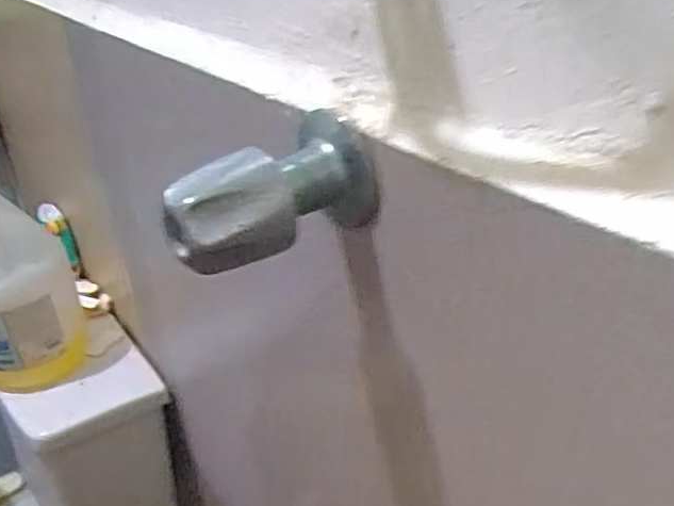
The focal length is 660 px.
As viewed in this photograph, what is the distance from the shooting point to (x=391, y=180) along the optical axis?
34.7 centimetres

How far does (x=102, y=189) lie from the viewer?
917 millimetres

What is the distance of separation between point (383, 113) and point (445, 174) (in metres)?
0.060

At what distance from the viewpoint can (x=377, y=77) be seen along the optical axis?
0.355 metres

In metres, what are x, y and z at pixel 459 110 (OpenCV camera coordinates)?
(0.058, -0.068, 0.321)

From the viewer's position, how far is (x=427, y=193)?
1.073 feet

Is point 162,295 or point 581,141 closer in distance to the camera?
point 581,141

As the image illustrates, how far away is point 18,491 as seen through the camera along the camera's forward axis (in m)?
1.099

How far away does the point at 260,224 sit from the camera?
0.320 meters

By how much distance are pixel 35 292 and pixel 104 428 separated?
0.731 ft

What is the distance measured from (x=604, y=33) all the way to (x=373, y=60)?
13.1cm

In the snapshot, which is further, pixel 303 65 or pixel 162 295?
pixel 162 295

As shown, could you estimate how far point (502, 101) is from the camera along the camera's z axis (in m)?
0.300

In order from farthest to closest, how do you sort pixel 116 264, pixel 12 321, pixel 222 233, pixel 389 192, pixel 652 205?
pixel 116 264 > pixel 12 321 > pixel 389 192 > pixel 222 233 > pixel 652 205

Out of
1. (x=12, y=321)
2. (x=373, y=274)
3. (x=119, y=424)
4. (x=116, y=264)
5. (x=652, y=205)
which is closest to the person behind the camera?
(x=652, y=205)

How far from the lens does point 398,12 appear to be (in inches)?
13.11

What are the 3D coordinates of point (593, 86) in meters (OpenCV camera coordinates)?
(0.100, -0.064, 0.264)

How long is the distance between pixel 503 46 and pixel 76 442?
820 millimetres

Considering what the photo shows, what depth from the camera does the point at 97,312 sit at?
997 mm

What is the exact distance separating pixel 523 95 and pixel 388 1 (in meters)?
0.091

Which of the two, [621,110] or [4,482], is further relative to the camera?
[4,482]

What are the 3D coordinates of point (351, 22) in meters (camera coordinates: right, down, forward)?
(0.008, -0.123, 0.360)

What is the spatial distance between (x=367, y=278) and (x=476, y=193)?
0.422 ft
